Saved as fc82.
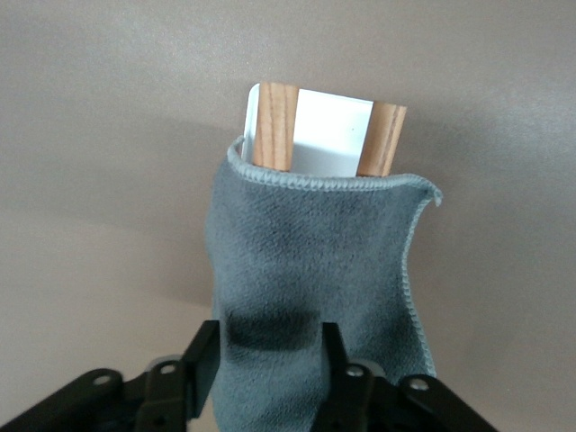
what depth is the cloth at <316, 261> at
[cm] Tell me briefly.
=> From the lens, the cloth at <316, 261> is about 15.6 cm away.
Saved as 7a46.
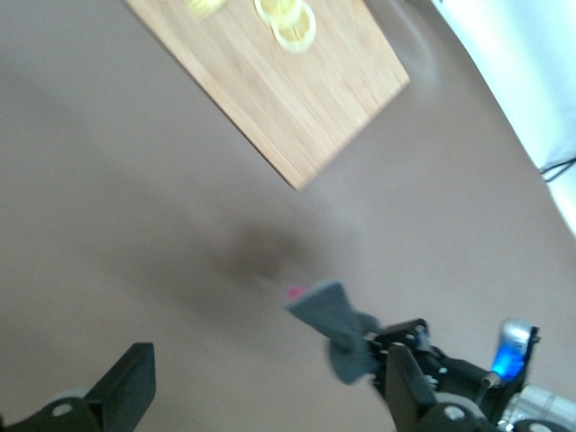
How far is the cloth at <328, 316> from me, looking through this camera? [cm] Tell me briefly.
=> From the lens, the cloth at <328, 316> is about 38.9 cm away.
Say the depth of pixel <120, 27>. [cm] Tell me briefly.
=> The range from the camera to pixel <120, 27> is 46.2 cm.
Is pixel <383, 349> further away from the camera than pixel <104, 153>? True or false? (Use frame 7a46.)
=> False.
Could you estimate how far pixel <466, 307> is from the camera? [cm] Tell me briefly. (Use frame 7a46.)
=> The depth of pixel <466, 307> is 76.9 cm.
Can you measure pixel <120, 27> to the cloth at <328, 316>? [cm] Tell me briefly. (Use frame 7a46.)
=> The distance from pixel <120, 27> to the cloth at <328, 316> is 40.2 cm.
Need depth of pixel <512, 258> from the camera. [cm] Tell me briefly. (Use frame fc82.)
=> The distance between the lens and pixel <512, 258> is 28.0 cm.
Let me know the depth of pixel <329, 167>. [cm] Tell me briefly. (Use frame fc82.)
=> Along the camera's viewing axis, pixel <329, 167> is 25.7 cm out.
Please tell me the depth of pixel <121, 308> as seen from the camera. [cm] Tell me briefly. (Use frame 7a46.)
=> In camera coordinates, pixel <121, 308> has a depth of 54.7 cm.
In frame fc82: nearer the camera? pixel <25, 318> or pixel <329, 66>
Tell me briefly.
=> Between pixel <25, 318> and pixel <329, 66>, the one more in the foreground is pixel <329, 66>.
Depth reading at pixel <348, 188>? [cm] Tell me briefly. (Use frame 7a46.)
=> Pixel <348, 188> lies at roughly 61.4 cm from the camera.
